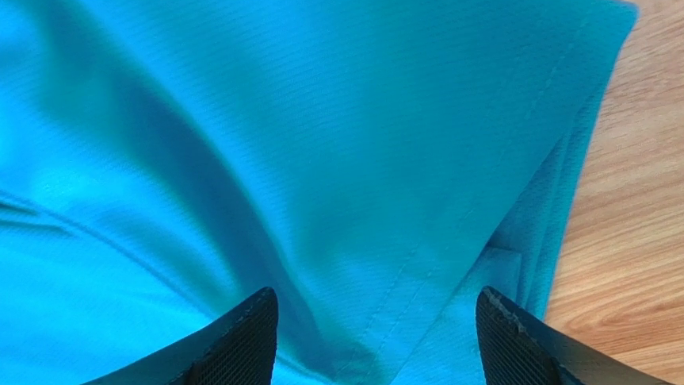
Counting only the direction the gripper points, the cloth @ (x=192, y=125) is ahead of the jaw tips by 37 millimeters.
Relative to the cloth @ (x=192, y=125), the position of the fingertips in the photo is lower.
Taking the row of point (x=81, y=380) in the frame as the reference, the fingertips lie above it.
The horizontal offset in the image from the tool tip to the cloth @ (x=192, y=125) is 55 millimeters to the left.
